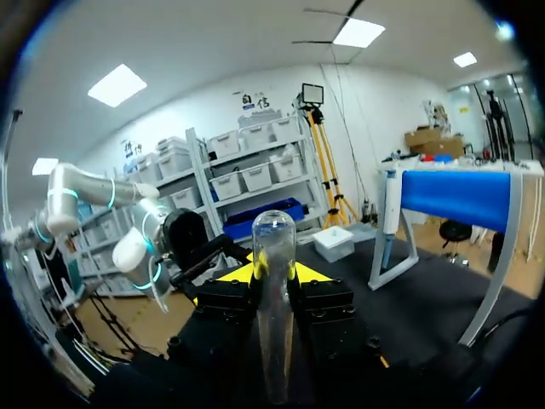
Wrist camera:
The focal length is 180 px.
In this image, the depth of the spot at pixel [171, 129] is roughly 2103 mm.
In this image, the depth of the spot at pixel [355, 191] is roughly 2494 mm.
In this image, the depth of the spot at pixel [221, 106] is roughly 2162 mm.
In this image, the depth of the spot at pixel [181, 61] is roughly 1385 mm.
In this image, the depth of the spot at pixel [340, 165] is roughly 2424 mm.
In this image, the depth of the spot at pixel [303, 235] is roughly 2010 mm.
